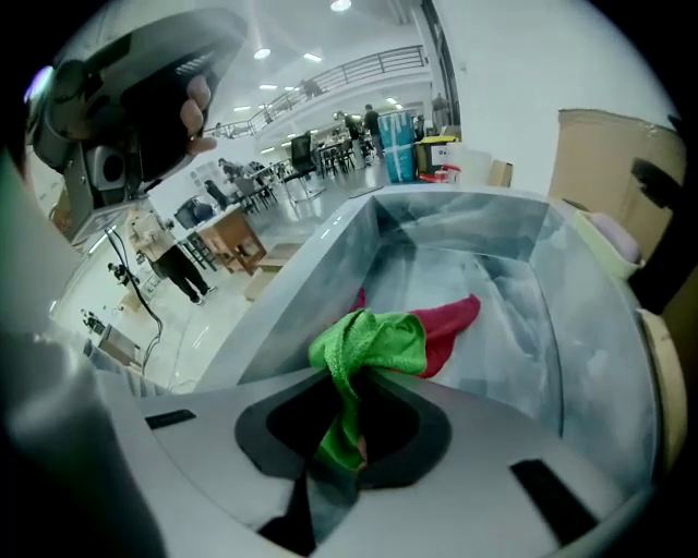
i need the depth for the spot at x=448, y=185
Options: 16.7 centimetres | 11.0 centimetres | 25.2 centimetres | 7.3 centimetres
25.2 centimetres
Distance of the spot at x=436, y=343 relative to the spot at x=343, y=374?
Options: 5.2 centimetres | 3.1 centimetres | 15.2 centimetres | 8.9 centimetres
15.2 centimetres
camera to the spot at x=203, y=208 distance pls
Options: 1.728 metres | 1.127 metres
1.728 metres
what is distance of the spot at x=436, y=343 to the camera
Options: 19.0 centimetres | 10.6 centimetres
19.0 centimetres
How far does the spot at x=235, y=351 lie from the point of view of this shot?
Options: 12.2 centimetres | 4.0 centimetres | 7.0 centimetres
12.2 centimetres
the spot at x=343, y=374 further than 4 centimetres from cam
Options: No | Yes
Yes
